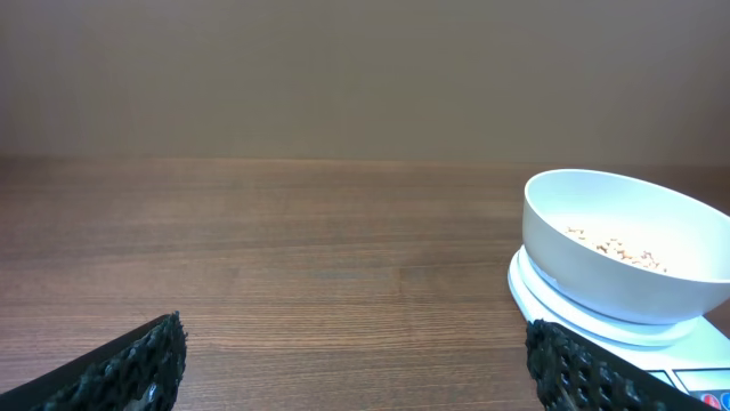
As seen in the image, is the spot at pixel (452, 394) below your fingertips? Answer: Yes.
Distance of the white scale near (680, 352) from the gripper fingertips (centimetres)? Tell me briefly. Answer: That's about 31.4 cm.
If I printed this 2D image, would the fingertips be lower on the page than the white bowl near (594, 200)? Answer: Yes.
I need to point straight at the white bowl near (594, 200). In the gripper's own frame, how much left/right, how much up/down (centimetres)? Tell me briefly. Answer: You'd move 23.5 cm right and 8.8 cm down.
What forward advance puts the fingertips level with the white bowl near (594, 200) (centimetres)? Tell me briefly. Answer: Around 27.1 cm forward.
